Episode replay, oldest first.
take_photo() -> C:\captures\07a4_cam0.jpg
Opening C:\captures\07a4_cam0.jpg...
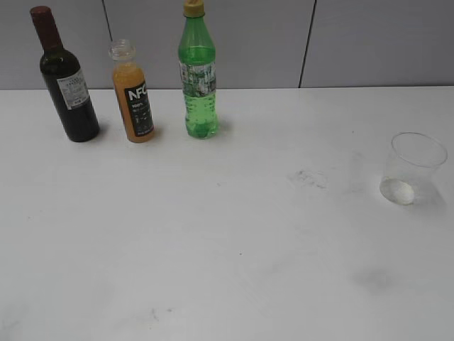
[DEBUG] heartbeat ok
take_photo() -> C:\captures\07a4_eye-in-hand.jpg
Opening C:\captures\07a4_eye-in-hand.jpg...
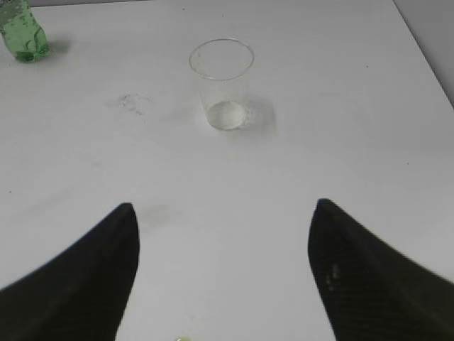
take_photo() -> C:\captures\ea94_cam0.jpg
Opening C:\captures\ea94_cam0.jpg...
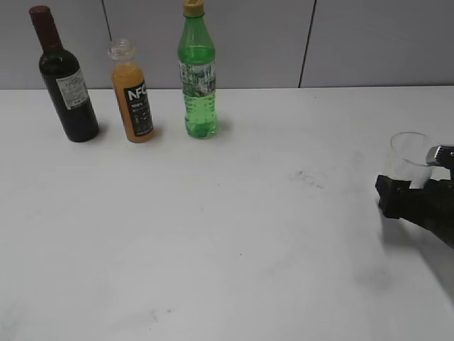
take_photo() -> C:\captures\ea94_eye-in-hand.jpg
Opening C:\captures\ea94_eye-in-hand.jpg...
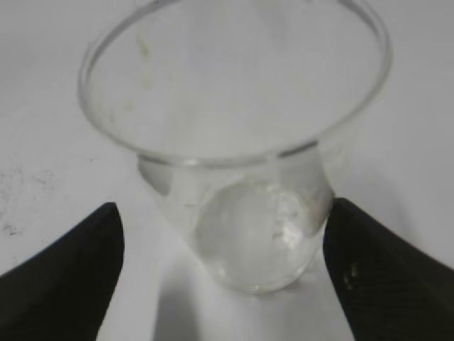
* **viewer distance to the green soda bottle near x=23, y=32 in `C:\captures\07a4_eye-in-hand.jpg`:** 52.5 centimetres
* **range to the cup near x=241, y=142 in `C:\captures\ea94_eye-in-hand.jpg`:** 18.7 centimetres
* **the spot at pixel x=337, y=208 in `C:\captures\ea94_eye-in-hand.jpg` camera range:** 11.4 centimetres
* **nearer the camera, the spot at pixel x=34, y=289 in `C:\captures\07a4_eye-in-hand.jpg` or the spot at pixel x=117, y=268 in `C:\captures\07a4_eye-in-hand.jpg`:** the spot at pixel x=34, y=289 in `C:\captures\07a4_eye-in-hand.jpg`
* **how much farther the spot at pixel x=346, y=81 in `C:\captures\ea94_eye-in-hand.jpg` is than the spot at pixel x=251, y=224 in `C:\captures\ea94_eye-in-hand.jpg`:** 5.2 centimetres
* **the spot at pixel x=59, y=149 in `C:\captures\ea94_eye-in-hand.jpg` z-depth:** 20.1 centimetres
